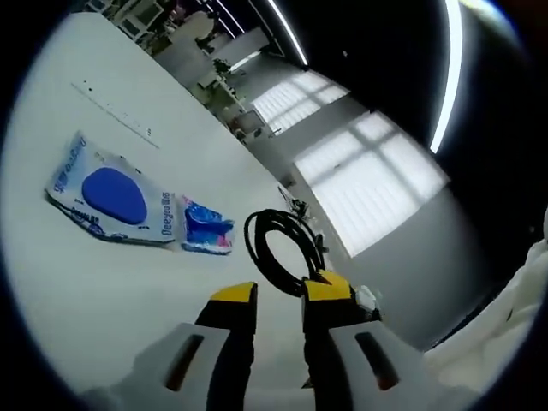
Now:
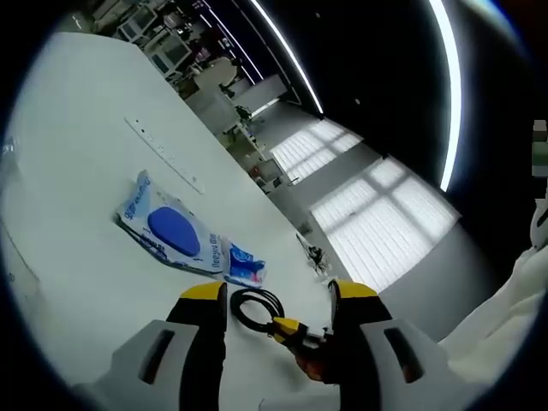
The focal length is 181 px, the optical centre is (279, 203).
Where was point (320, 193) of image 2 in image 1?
[304, 145]
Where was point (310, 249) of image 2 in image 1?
[293, 202]
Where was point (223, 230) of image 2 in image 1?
[182, 187]
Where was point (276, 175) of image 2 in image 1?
[257, 126]
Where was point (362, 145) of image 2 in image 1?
[348, 98]
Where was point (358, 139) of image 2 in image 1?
[344, 92]
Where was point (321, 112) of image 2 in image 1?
[305, 64]
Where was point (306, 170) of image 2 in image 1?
[289, 121]
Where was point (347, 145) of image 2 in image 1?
[332, 96]
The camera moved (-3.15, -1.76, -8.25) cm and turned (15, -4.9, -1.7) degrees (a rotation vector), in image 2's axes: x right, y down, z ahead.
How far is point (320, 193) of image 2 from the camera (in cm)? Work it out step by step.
Match in image 1: (304, 145)
Lens distortion: small
Corrected for the turn = (304, 145) rotated by (-15, 4.9, 1.7) degrees = (320, 195)
Shift in y = 195 - 193 = 2 px, too small to triangulate
Estimated depth ≈ 298.8 cm
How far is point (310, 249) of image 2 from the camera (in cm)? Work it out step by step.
Match in image 1: (293, 202)
Lens distortion: small
Corrected for the turn = (293, 202) rotated by (-15, 4.9, 1.7) degrees = (309, 251)
Shift in y = 251 - 249 = 2 px, too small to triangulate
Estimated depth ≈ 154.9 cm
